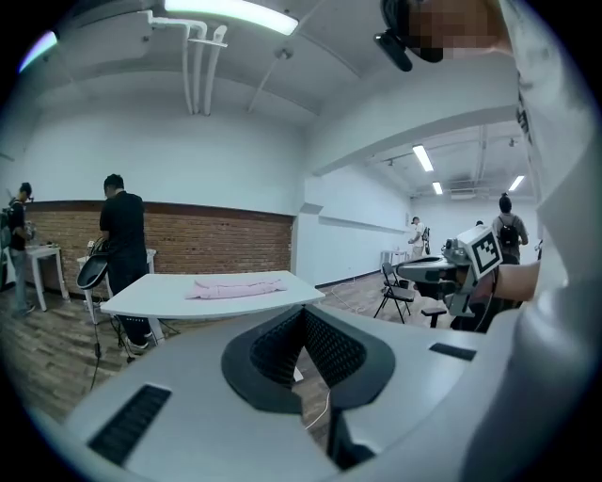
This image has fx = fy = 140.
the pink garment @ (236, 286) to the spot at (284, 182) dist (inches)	74
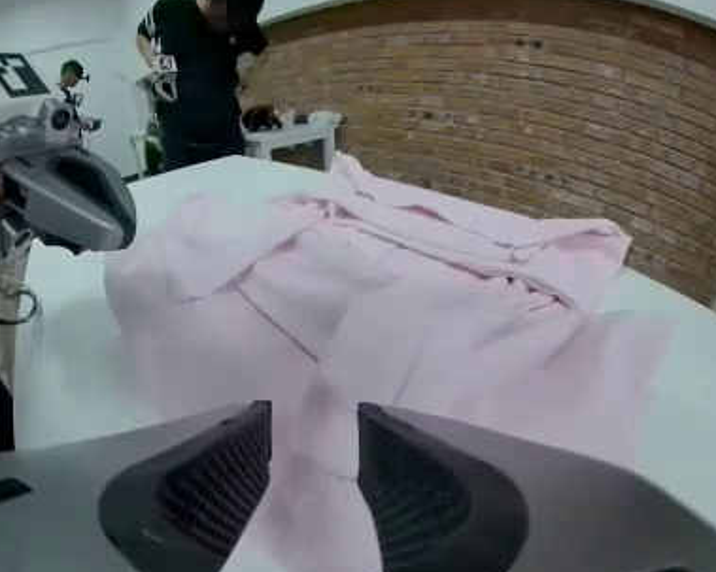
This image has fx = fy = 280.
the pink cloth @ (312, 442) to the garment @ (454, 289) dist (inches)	7
